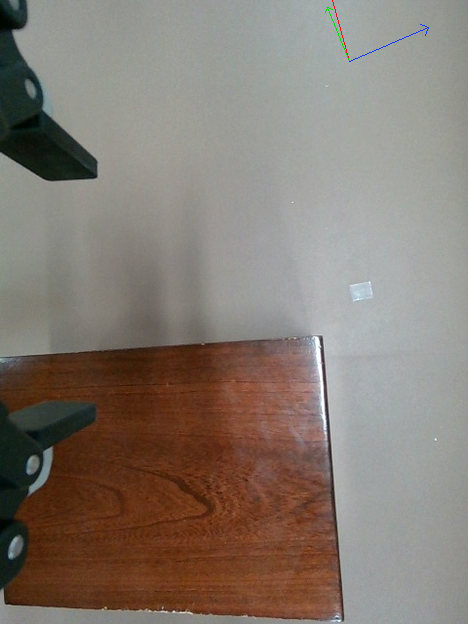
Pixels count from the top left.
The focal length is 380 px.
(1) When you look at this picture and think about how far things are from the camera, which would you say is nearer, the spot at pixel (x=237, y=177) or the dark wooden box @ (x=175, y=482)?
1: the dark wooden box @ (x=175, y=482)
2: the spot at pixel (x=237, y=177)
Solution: 1
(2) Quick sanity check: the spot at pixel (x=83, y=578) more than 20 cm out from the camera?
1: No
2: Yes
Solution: 2
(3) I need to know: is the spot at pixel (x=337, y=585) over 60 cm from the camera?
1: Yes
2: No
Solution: 2
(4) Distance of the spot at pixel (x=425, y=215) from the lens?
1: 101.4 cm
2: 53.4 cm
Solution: 2
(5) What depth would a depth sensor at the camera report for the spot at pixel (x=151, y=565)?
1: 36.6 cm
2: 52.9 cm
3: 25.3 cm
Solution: 1
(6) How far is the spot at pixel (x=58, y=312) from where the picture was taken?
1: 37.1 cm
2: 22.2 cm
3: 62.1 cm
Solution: 3
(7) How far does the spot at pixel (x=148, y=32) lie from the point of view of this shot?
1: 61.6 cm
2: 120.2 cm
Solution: 1
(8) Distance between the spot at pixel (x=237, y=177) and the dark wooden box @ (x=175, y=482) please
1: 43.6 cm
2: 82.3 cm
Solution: 1
